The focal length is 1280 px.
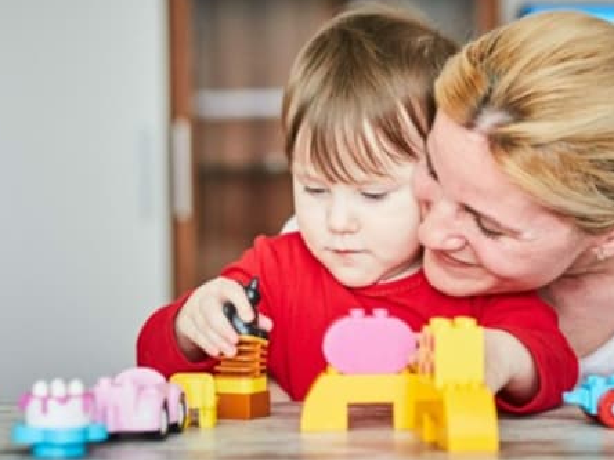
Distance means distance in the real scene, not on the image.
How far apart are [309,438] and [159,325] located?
352mm

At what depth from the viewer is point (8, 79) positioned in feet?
11.8

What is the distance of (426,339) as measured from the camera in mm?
1046

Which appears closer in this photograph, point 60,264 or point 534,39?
point 534,39

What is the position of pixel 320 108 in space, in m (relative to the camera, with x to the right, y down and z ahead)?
(0.01, -0.13, 1.35)

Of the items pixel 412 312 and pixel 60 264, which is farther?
pixel 60 264

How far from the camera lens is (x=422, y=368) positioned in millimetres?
1055

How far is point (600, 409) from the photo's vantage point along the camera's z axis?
1042 millimetres

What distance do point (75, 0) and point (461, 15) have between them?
3.63 ft

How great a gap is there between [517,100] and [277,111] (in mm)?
2716

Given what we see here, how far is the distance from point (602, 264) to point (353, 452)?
1.91 ft

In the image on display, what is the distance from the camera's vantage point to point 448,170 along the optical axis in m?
1.21

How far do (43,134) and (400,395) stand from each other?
2.68m

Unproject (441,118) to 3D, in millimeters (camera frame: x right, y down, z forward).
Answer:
(130, -108, 1229)

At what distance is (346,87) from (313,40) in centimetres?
12

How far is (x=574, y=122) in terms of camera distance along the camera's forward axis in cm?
113

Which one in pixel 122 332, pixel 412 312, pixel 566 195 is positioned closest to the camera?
pixel 566 195

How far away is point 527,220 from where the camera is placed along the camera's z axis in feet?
3.88

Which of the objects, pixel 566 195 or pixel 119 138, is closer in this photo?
pixel 566 195

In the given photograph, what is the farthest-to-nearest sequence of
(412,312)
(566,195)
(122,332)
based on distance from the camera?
(122,332)
(412,312)
(566,195)

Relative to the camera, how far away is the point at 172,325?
51.3 inches

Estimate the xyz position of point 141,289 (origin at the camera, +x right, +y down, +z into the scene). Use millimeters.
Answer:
(-458, 165, 3579)

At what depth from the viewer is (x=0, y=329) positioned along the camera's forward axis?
11.8 ft
